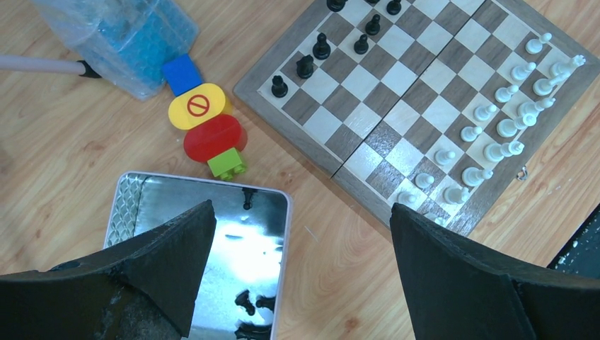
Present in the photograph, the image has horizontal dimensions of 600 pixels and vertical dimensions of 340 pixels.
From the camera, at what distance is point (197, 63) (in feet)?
1.181

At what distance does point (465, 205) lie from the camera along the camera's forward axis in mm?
313

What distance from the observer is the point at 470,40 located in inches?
13.03

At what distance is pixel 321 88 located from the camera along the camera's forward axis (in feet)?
1.076

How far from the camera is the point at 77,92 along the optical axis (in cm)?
35.8

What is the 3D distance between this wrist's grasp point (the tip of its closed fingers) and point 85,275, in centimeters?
9.7

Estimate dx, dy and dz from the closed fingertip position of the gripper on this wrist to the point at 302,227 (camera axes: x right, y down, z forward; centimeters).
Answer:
(-0.2, 4.3, 18.8)

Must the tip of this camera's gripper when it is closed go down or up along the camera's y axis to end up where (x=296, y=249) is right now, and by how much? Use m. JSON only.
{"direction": "down", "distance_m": 0.066}

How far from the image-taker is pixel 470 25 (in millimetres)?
333

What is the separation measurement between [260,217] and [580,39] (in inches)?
16.76

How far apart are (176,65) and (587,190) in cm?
47.2

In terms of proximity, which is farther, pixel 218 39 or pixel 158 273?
pixel 218 39

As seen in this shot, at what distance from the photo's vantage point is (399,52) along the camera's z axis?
33.1 cm

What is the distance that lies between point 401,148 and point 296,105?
0.390 feet

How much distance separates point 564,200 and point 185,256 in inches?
15.78

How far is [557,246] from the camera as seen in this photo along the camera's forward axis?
33.1 cm

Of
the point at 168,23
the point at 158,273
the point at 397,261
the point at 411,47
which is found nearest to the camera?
the point at 158,273

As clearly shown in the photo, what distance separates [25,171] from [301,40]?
35.0cm

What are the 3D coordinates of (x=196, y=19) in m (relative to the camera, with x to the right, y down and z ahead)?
(-0.132, -0.185, 0.366)

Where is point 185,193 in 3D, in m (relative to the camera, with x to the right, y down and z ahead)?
(-0.135, 0.023, 0.341)

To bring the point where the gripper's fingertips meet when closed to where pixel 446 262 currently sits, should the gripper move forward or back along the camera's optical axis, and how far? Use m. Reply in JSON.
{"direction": "back", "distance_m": 0.058}

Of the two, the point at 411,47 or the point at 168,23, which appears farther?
the point at 411,47

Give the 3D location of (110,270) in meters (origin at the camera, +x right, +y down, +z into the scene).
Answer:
(-0.045, 0.022, 0.070)

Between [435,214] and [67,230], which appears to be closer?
[435,214]

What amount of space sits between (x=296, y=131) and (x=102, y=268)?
26.4cm

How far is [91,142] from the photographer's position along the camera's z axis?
352mm

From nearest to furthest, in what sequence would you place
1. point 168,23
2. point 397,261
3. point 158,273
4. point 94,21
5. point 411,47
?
1. point 158,273
2. point 397,261
3. point 94,21
4. point 168,23
5. point 411,47
